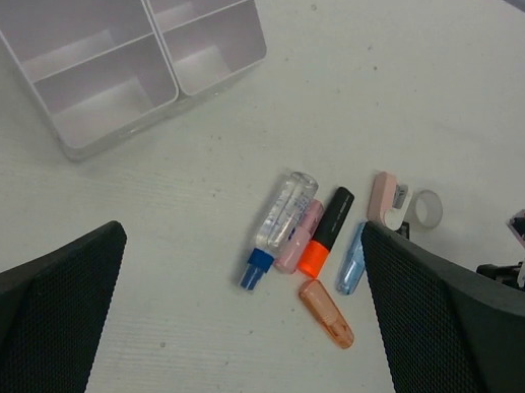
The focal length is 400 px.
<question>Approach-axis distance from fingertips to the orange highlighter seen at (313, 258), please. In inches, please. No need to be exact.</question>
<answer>5 in</answer>
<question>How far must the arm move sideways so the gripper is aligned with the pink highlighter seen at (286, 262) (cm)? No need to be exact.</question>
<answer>right by 4 cm</answer>
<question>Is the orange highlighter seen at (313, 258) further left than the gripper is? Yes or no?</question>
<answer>no</answer>
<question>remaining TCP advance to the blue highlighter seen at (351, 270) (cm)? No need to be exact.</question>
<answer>13 cm</answer>
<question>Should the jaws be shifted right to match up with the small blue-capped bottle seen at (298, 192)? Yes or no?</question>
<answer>yes</answer>
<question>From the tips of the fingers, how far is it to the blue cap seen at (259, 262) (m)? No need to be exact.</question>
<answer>0.24 m</answer>
